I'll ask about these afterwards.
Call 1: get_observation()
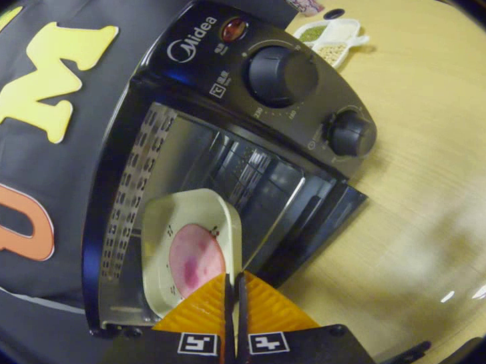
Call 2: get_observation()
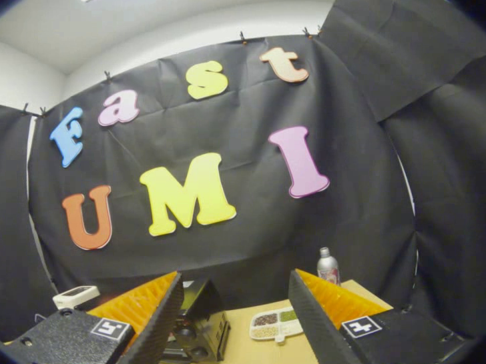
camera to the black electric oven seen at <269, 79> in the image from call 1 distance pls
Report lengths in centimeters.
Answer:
8.3 centimetres
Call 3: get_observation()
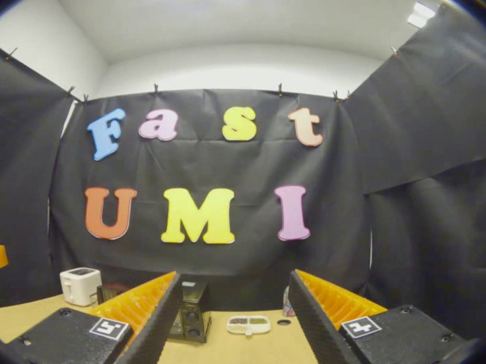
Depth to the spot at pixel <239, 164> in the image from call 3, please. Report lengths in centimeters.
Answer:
118.1 centimetres
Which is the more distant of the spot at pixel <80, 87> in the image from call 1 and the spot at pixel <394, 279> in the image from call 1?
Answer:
The spot at pixel <80, 87> in the image from call 1
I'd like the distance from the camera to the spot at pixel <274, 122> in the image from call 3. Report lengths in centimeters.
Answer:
131.2 centimetres
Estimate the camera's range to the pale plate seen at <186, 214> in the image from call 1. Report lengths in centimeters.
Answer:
18.9 centimetres
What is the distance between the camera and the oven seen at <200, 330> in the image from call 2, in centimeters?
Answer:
32.6 centimetres
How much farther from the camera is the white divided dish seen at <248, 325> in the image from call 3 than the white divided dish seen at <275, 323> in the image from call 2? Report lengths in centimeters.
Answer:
17.8 centimetres
